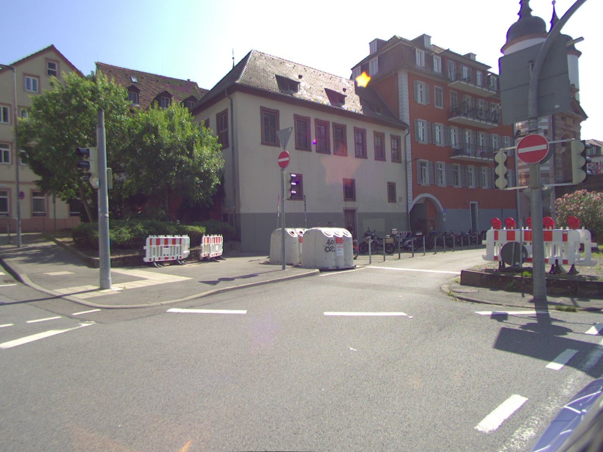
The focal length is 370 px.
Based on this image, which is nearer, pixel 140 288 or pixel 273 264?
pixel 140 288

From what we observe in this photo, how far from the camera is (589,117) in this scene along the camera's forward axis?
172 feet

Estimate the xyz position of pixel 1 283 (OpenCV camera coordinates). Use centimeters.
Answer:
(-756, 138, 893)

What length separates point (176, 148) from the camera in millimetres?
16113

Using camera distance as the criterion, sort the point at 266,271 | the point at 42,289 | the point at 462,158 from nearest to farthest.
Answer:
the point at 42,289
the point at 266,271
the point at 462,158

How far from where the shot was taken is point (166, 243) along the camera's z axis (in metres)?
13.6

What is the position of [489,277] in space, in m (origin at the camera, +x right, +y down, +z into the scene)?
(4.71, 1.24, 9.80)

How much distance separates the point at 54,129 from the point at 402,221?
26524 mm

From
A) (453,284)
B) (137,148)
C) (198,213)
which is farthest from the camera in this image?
(198,213)

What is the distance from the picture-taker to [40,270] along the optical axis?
10.3 meters

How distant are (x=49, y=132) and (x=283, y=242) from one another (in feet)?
33.6

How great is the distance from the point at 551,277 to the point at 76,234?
51.0 feet

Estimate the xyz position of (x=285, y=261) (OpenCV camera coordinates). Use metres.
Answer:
(-0.68, 1.43, 15.35)

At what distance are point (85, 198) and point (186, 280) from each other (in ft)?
47.6

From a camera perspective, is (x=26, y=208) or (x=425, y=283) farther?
(x=26, y=208)

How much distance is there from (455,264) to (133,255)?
492 inches

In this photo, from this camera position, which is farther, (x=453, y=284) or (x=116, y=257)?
(x=116, y=257)

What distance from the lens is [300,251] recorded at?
15637 millimetres

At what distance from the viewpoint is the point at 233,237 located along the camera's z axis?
22528 millimetres

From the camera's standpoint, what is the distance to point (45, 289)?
27.1 ft

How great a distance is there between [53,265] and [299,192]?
1633cm

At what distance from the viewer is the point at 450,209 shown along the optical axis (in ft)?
123

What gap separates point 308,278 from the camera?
11.2 meters
